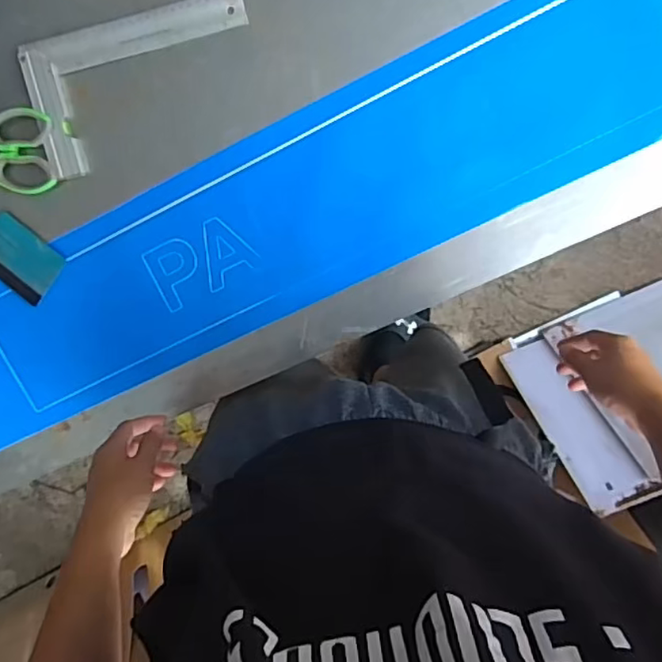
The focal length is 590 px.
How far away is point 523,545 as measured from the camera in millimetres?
314

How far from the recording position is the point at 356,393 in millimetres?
592

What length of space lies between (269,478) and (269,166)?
35.9 cm

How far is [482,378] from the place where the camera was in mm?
676

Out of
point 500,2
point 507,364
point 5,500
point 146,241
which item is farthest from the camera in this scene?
point 5,500

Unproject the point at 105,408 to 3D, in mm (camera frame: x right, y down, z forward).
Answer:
(-275, 93, 725)

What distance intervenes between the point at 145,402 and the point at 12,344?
0.17 metres

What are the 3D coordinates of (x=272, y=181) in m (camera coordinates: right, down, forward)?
(-0.065, -0.167, 0.652)

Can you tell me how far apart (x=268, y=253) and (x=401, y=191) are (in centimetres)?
16.5

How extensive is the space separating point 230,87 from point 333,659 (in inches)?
22.15

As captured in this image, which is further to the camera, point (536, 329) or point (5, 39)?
point (536, 329)

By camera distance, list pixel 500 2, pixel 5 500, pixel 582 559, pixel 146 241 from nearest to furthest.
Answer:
pixel 582 559 < pixel 500 2 < pixel 146 241 < pixel 5 500

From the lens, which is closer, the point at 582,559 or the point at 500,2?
the point at 582,559

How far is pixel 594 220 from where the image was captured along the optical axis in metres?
0.63

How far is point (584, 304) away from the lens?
4.583ft

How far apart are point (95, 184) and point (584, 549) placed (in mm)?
608

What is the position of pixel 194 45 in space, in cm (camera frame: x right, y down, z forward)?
(-14.8, -31.0, 62.5)

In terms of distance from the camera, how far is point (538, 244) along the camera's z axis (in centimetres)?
64.9

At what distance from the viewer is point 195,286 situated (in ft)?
2.25

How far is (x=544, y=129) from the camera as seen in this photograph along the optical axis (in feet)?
2.04

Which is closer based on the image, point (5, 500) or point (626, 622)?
point (626, 622)

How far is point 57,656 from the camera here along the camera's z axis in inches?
17.36

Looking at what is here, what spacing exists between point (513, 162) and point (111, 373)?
52.9cm
